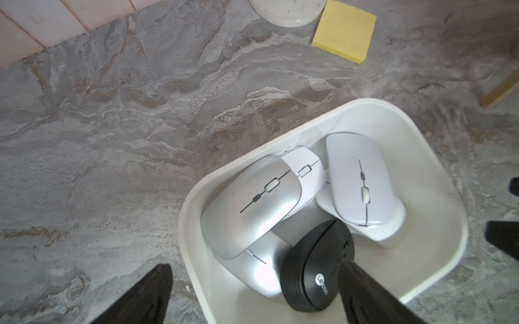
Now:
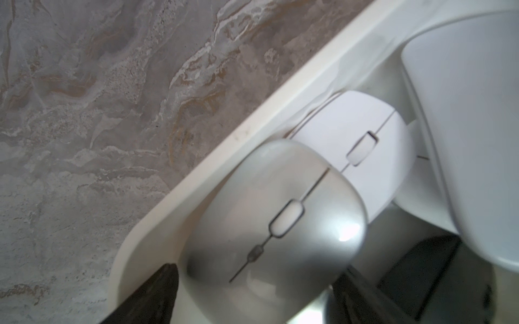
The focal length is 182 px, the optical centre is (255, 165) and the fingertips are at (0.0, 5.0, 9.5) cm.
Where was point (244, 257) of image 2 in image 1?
[251, 199]
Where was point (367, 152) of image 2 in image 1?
[306, 172]
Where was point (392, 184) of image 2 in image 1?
[314, 189]
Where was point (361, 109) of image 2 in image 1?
[307, 155]
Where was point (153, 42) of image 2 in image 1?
[208, 95]
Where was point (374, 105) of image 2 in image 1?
[312, 155]
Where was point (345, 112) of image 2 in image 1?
[299, 155]
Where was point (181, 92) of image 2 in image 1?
[218, 125]
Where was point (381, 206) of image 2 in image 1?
[309, 198]
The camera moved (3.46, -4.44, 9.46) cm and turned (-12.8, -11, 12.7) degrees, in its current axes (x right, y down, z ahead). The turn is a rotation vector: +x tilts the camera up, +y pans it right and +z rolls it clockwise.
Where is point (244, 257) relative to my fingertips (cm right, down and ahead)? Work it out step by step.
In image 1: (251, 199)
Lens distortion: small
Without the rotation = (251, 199) rotated by (12.8, 11, -12.7) degrees = (289, 155)
Shift in y = 155 − 257 = -102 px
Pixels from centre = 155 − 165 = -10 px
Depth = (focal length × move down − pixels from centre × move ahead) / shift = (182 × (-4.44) − (-10) × 9.46) / (-102) = (-808.08 − (-94.6)) / (-102) = -713.48 / (-102) = 7.0 cm
Right of the camera ≈ -0.4 cm
Down from the camera ≈ 3.3 cm
From the fingertips = (right, down, depth) − fingertips = (-0.4, 3.3, 7.0) − (0.0, 5.0, 9.5) = (-0.4, -1.7, -2.5) cm
If I closed now, would that point be between the fingertips? no
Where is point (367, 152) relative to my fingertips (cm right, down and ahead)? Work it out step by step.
In image 1: (306, 172)
Lens distortion: small, but non-square pixels can throw off triangulation
Depth ≈ 8.7 cm
Right of the camera = (x − centre x) × depth / focal length = (367 − 255) × 8.7 / 182 = 5.4 cm
Down from the camera = (y − centre y) × depth / focal length = (152 − 165) × 8.7 / 182 = -0.6 cm
From the fingertips = (right, down, depth) − fingertips = (5.4, -0.6, 8.7) − (0.0, 5.0, 9.5) = (5.4, -5.6, -0.8) cm
If I closed now, would that point be between the fingertips? no
